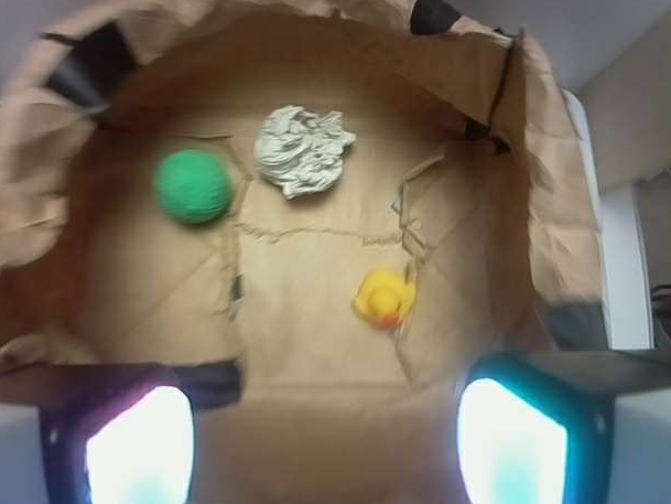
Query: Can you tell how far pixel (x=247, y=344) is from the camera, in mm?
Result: ~212 millimetres
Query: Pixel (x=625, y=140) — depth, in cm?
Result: ~21.7 centimetres
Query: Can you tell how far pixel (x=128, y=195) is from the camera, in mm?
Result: ~217 millimetres
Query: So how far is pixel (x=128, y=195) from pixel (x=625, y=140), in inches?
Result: ~12.2 inches
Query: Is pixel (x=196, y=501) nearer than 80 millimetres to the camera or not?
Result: no
